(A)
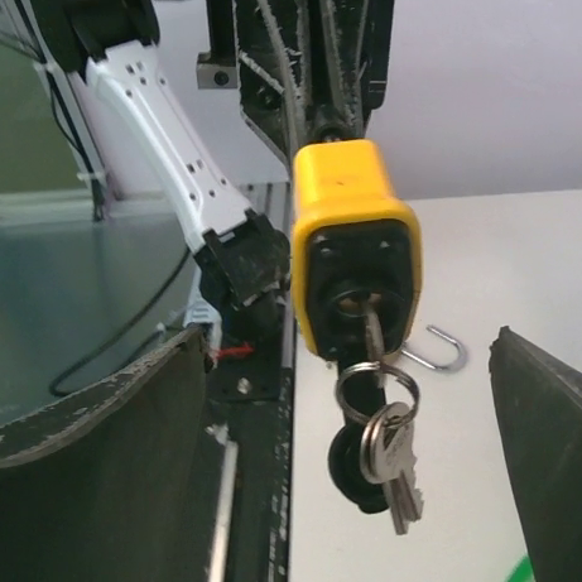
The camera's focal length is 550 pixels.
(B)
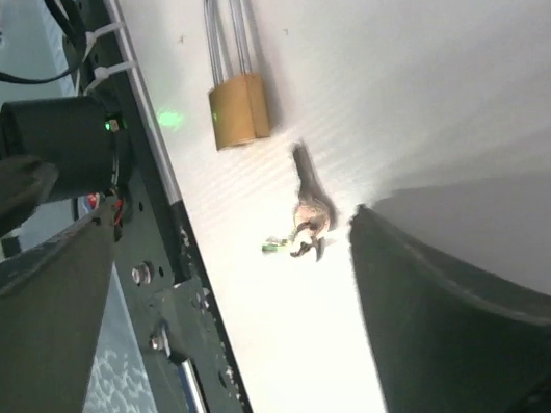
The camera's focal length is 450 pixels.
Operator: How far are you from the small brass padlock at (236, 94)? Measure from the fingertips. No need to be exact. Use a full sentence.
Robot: The distance separating the small brass padlock at (236, 94) from the fingertips is 51 mm.
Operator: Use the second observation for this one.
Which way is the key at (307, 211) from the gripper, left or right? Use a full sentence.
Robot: For alignment with the key at (307, 211), the direction of travel is right.
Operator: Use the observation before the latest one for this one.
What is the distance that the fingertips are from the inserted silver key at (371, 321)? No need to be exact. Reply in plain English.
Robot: Straight-line range from the fingertips to the inserted silver key at (371, 321): 33 mm.
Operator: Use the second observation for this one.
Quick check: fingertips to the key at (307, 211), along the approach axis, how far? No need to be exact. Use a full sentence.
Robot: Counting only the direction the gripper points, the key at (307, 211) is ahead of the jaw tips by 10 mm.
